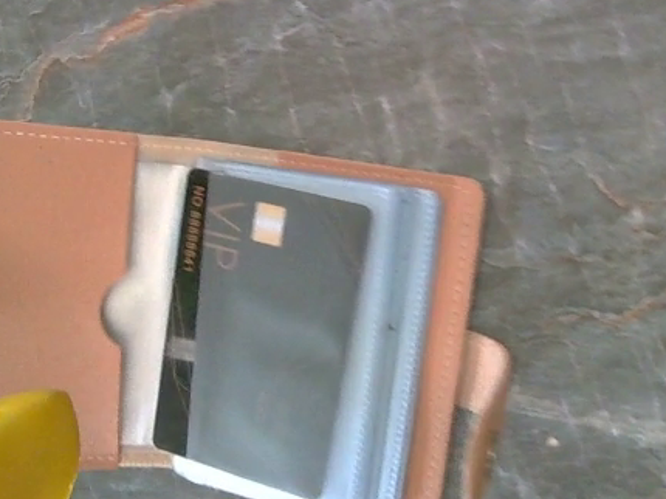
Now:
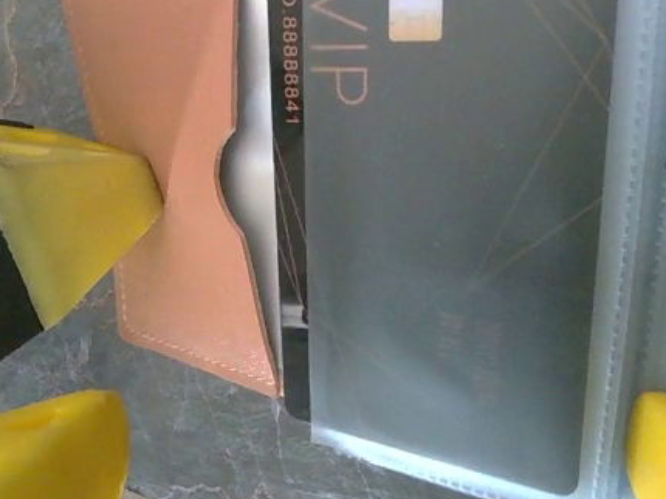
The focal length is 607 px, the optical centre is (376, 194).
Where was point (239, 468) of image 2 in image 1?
out of view
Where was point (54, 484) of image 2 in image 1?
on the gripper
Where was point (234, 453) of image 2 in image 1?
out of view
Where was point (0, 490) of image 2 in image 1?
on the gripper
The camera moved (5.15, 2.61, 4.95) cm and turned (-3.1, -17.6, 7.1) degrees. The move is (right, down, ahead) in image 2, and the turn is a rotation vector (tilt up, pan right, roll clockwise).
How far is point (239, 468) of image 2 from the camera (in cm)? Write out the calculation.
Same point in image 1: out of view, so can't triangulate
Depth by eye ≈ 15.8 cm
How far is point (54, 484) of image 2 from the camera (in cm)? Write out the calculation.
Same point in image 1: it moves with the camera, so can't triangulate
Depth by eye ≈ 7.4 cm
